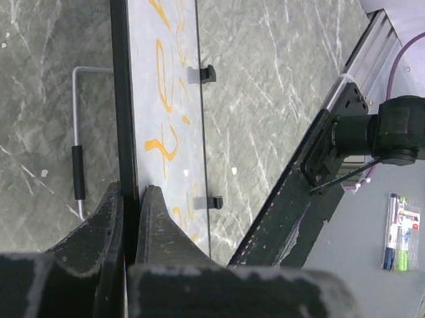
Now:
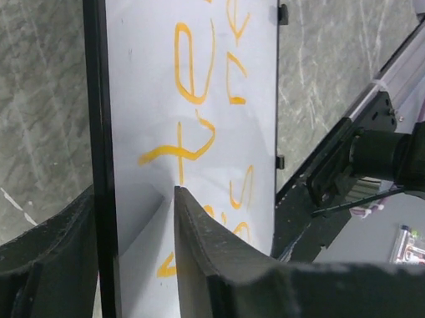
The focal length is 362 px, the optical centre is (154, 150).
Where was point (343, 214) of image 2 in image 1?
[337, 191]
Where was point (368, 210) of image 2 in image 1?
[358, 184]
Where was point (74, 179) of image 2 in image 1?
hidden
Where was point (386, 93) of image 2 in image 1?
[353, 84]
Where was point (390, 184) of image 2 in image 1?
[369, 157]
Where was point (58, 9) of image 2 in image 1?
[89, 62]
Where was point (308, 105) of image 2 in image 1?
[290, 104]
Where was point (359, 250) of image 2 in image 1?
[357, 220]
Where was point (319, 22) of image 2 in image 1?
[286, 35]
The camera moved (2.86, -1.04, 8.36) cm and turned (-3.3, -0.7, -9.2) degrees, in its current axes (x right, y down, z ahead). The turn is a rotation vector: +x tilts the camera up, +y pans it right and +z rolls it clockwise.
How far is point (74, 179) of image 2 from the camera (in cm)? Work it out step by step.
Same point in image 1: hidden, so can't triangulate
Estimated depth ~ 29.9 cm
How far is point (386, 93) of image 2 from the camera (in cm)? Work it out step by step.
Same point in image 1: (353, 84)
Lens distortion: small
Corrected for the turn = (353, 84) rotated by (3.3, 0.7, 9.2) degrees = (371, 96)
Parallax in x = 371 - 386 = -15 px
Pixels from centre = 371 - 154 = 217 px
Depth = (focal length * move right - pixels from centre * move ahead) / parallax = (362 * 2.86 - 217 * 8.36) / (-15) = (1035.32 - 1814.12) / (-15) = -778.8 / (-15) = 51.9 cm
